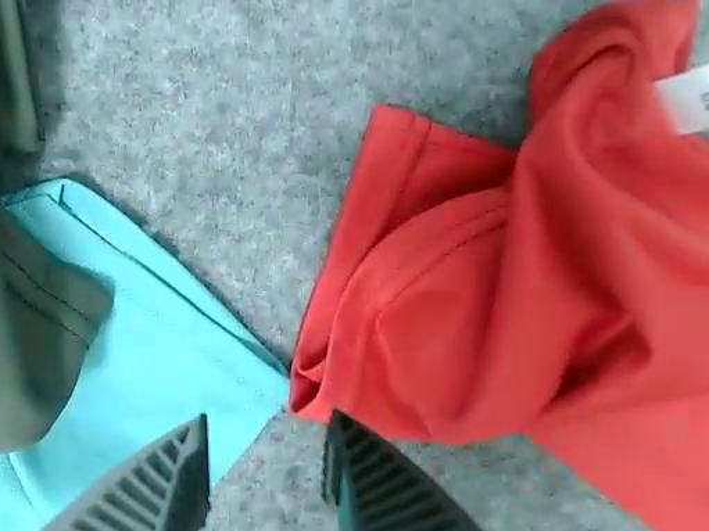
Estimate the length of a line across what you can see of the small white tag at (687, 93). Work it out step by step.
True size ≈ 1.4 cm
Endpoints: (682, 73), (698, 130)
Size in pixels = √((698 − 682)² + (130 − 73)²) = 59 px
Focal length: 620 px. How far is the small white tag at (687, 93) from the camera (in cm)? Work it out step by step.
Depth = focal length × true size ÷ size in pixels = 620 × 1.4 ÷ 59 = 14.7 cm
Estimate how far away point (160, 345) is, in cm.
21.8
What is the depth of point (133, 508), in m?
0.099
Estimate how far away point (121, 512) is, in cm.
9.8
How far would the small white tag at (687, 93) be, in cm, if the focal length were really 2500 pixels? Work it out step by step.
Depth = focal length × true size ÷ size in pixels = 2500 × 1.4 ÷ 59 = 59.3 cm
